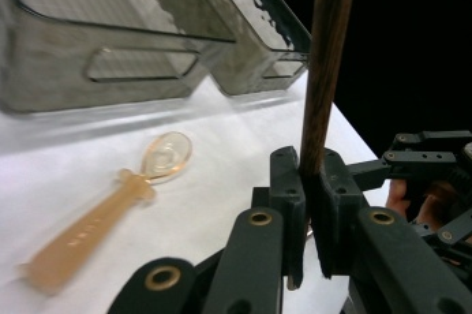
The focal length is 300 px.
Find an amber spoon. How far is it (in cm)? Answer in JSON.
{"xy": [57, 261], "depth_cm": 14.2}
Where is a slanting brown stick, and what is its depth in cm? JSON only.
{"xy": [323, 47], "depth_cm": 6.6}
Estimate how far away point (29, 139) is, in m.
0.174
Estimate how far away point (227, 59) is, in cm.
31.9
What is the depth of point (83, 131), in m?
0.200
